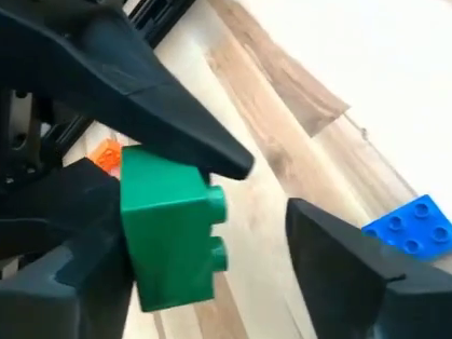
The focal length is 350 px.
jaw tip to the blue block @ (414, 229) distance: 167 millimeters
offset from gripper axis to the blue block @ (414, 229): 132 millimeters to the right, 58 millimeters down
